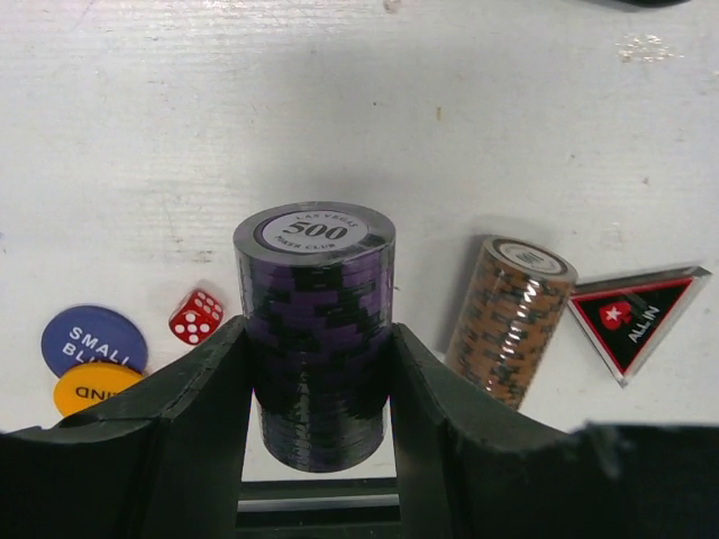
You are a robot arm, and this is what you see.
Along the optical axis, the spot at pixel (x=235, y=356) lies beyond the spot at pixel (x=102, y=410) by 3.9 cm.
Along the optical axis, the spot at pixel (x=692, y=337) lies beyond the spot at pixel (x=519, y=56) by 6.5 cm.
Along the optical axis, the spot at pixel (x=669, y=202) lies beyond the spot at pixel (x=321, y=276) by 11.6 cm.
From where the picture was taken, the spot at pixel (x=345, y=408) is about 12.4 cm away.
The distance separating the spot at pixel (x=321, y=276) and the spot at pixel (x=345, y=408) is roughly 3.9 cm.
